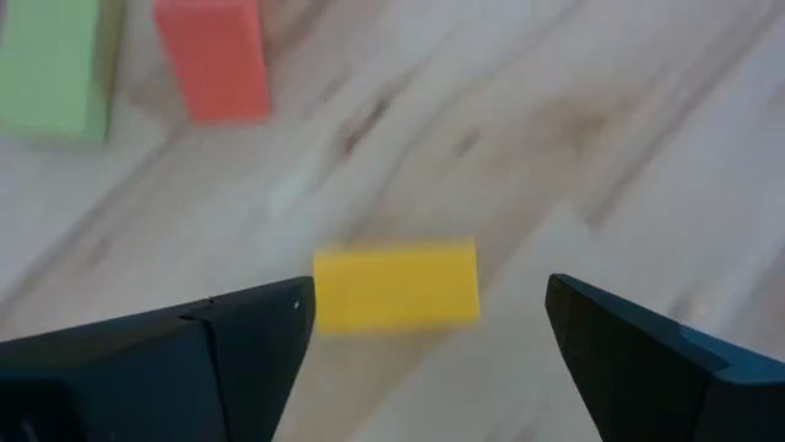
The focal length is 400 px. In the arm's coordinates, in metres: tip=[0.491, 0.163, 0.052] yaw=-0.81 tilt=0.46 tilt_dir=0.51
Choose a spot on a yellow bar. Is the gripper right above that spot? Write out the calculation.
Yellow bar: pixel (395, 285)
Where the gripper would land: (412, 287)
Offset right in the image: about -0.006 m
Offset up in the image: about 0.001 m
Image right, in the arm's axes = (cos(yaw), sin(yaw)) = (cos(-0.81), sin(-0.81)) = (0.689, -0.724)
Image up, in the arm's axes = (-sin(yaw), cos(yaw)) = (0.724, 0.689)
Move = offset right * image right + offset up * image up = -0.006 * (0.689, -0.724) + 0.001 * (0.724, 0.689) = (-0.003, 0.005) m
Goal = tip + move = (0.491, 0.163) + (-0.003, 0.005) = (0.488, 0.168) m
Length of the move = sqrt((-0.003)^2 + 0.005^2) = 0.006 m
Lined up (within 0.02 m)? 0.006 < 0.02, so yes
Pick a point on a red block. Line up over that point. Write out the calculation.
Red block: pixel (216, 58)
Where the gripper would land: (412, 287)
Offset right in the image: about -0.071 m
Offset up in the image: about 0.081 m
Image right, in the arm's axes = (cos(yaw), sin(yaw)) = (cos(-0.81), sin(-0.81)) = (0.689, -0.724)
Image up, in the arm's axes = (-sin(yaw), cos(yaw)) = (0.724, 0.689)
Move = offset right * image right + offset up * image up = -0.071 * (0.689, -0.724) + 0.081 * (0.724, 0.689) = (0.010, 0.107) m
Goal = tip + move = (0.491, 0.163) + (0.010, 0.107) = (0.501, 0.270) m
Length of the move = sqrt(0.010^2 + 0.107^2) = 0.107 m
Already lined up (within 0.02 m)? 0.107 >= 0.02, so no
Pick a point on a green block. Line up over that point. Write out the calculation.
Green block: pixel (55, 62)
Where the gripper would land: (412, 287)
Offset right in the image: about -0.124 m
Offset up in the image: about 0.078 m
Image right, in the arm's axes = (cos(yaw), sin(yaw)) = (cos(-0.81), sin(-0.81)) = (0.689, -0.724)
Image up, in the arm's axes = (-sin(yaw), cos(yaw)) = (0.724, 0.689)
Move = offset right * image right + offset up * image up = -0.124 * (0.689, -0.724) + 0.078 * (0.724, 0.689) = (-0.029, 0.144) m
Goal = tip + move = (0.491, 0.163) + (-0.029, 0.144) = (0.462, 0.307) m
Length of the move = sqrt((-0.029)^2 + 0.144^2) = 0.147 m
Already lined up (within 0.02 m)? 0.147 >= 0.02, so no
